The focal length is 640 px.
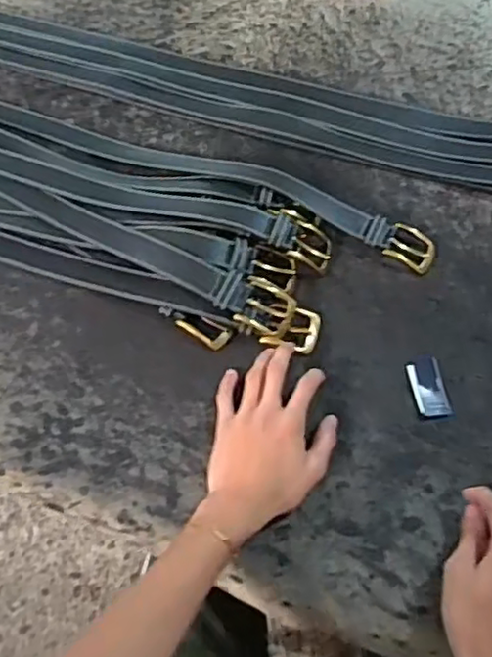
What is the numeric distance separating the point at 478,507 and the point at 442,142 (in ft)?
1.519

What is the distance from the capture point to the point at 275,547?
1.900 feet

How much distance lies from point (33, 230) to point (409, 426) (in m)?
0.456

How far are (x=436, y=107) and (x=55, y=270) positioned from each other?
535 mm

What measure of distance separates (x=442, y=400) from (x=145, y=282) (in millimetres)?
330

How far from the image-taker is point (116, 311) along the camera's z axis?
692mm

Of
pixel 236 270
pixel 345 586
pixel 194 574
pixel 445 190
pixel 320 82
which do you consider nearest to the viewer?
pixel 194 574

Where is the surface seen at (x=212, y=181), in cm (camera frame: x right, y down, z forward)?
(-3.8, -17.6, 74.3)

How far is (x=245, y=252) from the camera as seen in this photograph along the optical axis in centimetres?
67.3

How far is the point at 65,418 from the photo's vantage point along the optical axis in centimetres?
64.5

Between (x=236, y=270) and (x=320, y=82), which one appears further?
(x=320, y=82)

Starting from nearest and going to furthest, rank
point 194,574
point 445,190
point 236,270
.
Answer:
1. point 194,574
2. point 236,270
3. point 445,190

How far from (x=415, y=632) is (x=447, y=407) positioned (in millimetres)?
190

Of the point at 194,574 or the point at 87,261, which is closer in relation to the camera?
the point at 194,574

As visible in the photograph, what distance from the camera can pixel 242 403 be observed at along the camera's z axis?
24.46 inches

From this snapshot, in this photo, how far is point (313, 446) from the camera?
0.601 meters

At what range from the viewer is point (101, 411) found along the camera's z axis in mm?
647

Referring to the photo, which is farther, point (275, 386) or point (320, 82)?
point (320, 82)

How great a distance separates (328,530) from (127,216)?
381 mm

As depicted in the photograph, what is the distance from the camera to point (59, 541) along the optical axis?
53.36 inches

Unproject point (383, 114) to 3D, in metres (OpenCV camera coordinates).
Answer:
(0.189, -0.294, 0.822)

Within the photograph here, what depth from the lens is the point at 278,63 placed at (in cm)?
87.3

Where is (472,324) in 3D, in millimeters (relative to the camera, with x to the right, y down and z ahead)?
(244, -5, 668)
